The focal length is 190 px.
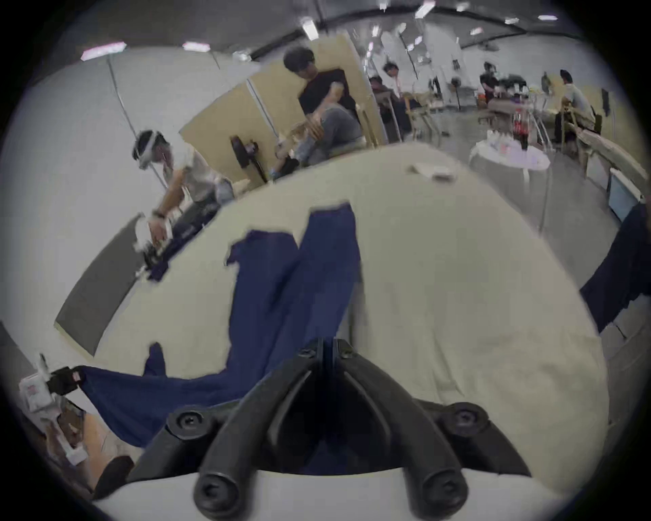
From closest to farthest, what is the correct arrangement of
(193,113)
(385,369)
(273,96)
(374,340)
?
1. (385,369)
2. (374,340)
3. (273,96)
4. (193,113)

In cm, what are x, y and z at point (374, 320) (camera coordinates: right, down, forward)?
(5.5, 6.7, 20.7)

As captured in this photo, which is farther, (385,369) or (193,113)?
(193,113)

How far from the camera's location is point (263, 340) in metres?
0.23

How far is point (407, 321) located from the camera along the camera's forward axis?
191mm

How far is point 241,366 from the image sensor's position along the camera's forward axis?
213mm

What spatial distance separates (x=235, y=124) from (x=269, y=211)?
5.447ft

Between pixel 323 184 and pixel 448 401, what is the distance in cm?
63.0

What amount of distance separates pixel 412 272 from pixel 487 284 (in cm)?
10.0

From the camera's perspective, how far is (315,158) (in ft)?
3.49

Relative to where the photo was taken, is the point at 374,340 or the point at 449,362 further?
the point at 374,340

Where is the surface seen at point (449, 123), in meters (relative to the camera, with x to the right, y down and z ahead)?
(2.507, -2.759, 2.704)

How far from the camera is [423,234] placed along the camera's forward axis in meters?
0.27

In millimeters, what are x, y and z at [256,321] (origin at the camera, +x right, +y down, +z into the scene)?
(-100, 88, 260)

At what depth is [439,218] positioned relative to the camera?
0.933 feet

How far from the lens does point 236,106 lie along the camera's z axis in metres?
1.36

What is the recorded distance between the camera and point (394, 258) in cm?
26.1

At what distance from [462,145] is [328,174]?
226.8cm

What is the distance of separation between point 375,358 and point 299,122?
6.391 ft

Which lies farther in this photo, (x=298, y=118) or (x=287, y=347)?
(x=298, y=118)

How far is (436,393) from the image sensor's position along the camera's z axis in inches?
4.98

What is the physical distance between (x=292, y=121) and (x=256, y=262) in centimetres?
174.3

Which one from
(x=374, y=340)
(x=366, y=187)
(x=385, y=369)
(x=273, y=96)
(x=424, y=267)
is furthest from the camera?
(x=273, y=96)
